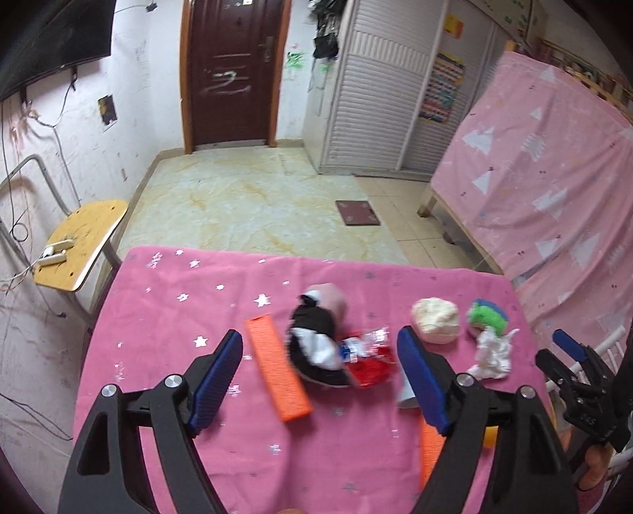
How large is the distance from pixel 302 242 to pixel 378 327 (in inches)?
45.98

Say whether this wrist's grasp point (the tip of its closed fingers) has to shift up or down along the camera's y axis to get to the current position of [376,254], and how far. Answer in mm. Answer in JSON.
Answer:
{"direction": "up", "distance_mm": 124}

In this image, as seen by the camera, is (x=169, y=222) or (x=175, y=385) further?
(x=169, y=222)

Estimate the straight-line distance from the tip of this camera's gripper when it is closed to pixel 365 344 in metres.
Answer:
0.08

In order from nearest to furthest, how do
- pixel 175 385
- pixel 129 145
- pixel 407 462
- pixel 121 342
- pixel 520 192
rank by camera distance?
pixel 175 385 < pixel 407 462 < pixel 121 342 < pixel 520 192 < pixel 129 145

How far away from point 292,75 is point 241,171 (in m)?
1.01

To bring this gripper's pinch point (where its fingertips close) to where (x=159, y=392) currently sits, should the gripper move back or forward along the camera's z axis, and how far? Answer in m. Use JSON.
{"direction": "back", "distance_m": 0.069}

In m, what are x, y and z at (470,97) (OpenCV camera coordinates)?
(1.448, -1.636, 1.531)

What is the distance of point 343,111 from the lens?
1.50 metres

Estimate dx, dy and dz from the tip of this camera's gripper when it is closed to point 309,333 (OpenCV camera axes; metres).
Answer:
(-0.006, 0.014, 0.049)

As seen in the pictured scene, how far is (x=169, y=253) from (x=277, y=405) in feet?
0.71

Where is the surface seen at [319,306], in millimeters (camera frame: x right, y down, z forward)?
(1, 32, 208)

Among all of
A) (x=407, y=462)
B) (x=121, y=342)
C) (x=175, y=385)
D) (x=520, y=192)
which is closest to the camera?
(x=175, y=385)

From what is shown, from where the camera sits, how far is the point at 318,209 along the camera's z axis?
5.233 ft

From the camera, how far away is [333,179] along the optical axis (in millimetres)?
1892

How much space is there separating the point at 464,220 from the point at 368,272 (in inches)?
54.84

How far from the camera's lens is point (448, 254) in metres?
1.52

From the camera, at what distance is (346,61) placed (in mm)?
1182

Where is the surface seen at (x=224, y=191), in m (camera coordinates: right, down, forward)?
(-0.675, -0.564, 1.601)

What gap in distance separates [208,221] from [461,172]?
164.7 cm

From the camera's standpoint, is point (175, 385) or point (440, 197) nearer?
point (175, 385)

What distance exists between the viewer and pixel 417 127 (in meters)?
1.75

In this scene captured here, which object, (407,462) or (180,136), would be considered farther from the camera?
(180,136)

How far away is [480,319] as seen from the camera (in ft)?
0.75

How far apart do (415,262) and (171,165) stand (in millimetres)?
2181

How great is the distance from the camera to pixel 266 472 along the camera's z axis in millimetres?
138

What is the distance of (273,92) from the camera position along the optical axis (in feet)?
5.69
